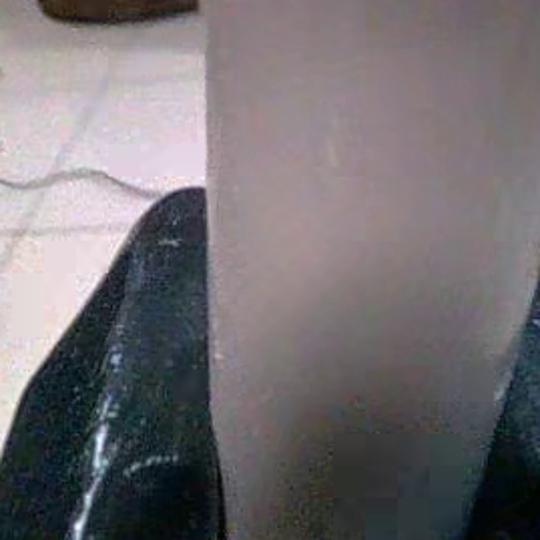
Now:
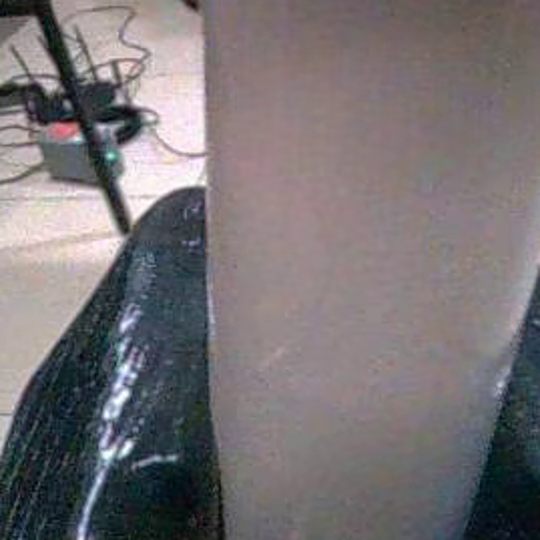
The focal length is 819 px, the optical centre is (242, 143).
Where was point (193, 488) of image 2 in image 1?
on the gripper
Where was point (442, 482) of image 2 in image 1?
on the gripper
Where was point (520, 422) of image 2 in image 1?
on the gripper
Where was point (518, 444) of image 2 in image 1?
on the gripper
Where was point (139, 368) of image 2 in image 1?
on the gripper
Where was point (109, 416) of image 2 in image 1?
on the gripper
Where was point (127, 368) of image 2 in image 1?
on the gripper
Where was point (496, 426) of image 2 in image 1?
on the gripper
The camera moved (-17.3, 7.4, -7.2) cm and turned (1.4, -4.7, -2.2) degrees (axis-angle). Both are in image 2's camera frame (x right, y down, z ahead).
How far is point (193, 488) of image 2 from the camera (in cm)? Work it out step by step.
Same point in image 1: it moves with the camera, so can't triangulate
Depth by eye ~ 5.7 cm
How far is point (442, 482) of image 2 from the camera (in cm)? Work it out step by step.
Same point in image 1: it moves with the camera, so can't triangulate
Depth by eye ~ 5.6 cm
